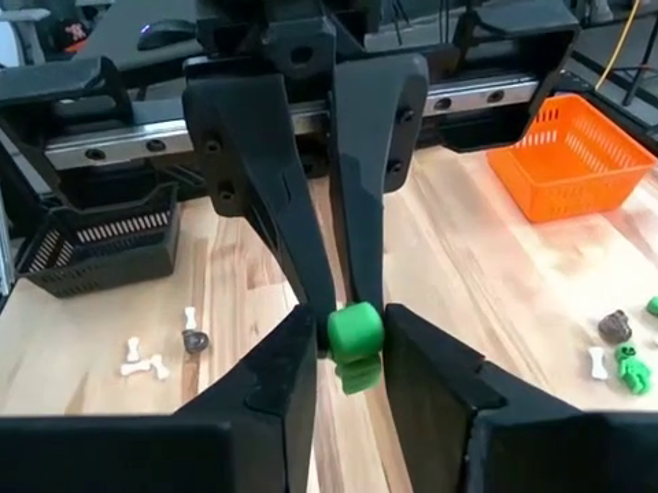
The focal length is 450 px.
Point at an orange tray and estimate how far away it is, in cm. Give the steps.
Position in the image: (558, 169)
Edges: (520, 208), (614, 125)
Apparent size = sqrt((614 - 520)**2 + (208 - 125)**2) = 125 px
Actual size ~ 13.1 cm
Distance from the camera = focal length * actual size / apparent size = 450 * 13.1 / 125 = 47.2 cm
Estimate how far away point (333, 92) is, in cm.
13.0
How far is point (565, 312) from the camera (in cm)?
35.7
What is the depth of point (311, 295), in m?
0.112
